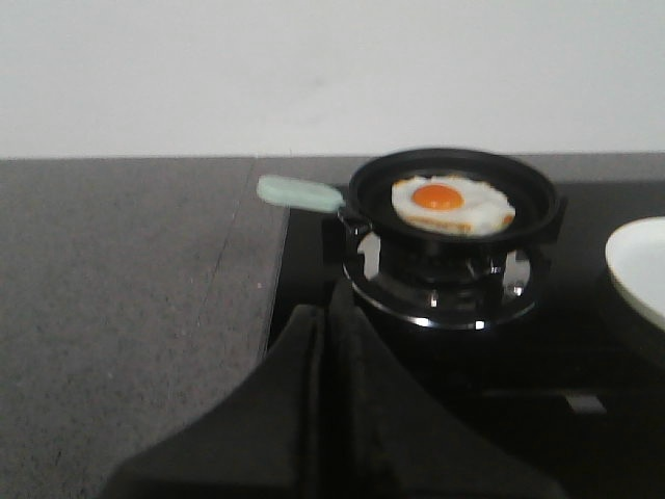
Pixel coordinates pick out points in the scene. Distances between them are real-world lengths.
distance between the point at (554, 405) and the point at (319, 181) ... 381 mm.
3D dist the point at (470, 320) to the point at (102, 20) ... 542 mm.
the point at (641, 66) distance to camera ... 639 mm.
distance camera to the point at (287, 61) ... 638 mm.
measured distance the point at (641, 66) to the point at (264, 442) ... 732 mm.
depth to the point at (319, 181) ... 632 mm.
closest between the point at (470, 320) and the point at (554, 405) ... The point at (554, 405).
